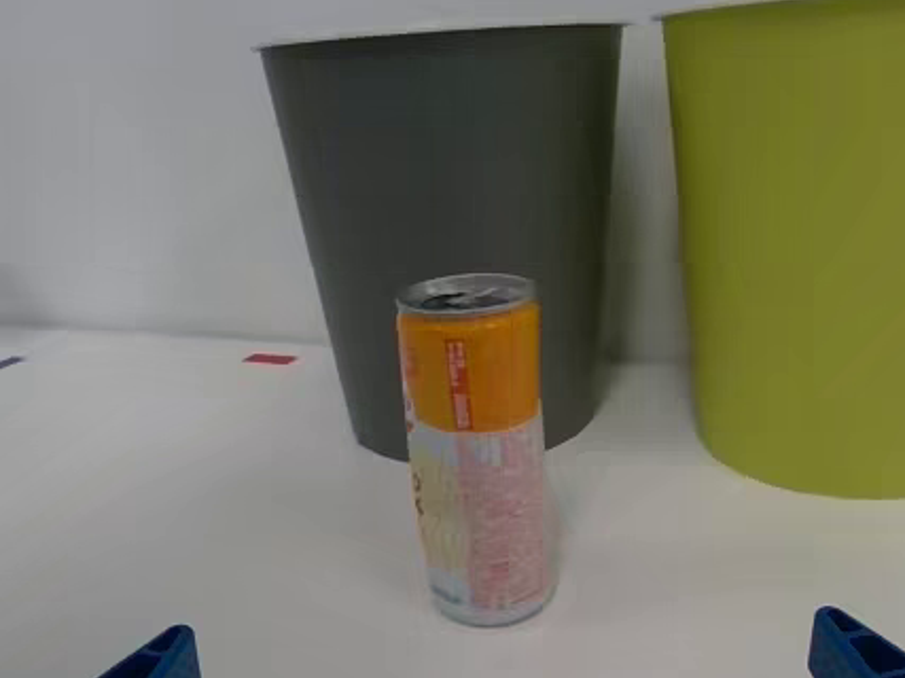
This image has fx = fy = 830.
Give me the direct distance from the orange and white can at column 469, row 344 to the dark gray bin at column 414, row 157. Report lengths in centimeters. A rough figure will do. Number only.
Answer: 15
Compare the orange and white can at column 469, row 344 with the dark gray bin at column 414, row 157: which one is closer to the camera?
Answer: orange and white can
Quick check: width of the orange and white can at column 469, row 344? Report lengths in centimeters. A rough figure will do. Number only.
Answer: 5
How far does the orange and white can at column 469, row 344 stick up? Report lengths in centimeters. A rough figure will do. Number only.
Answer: 13
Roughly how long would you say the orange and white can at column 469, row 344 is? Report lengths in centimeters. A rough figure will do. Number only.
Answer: 14
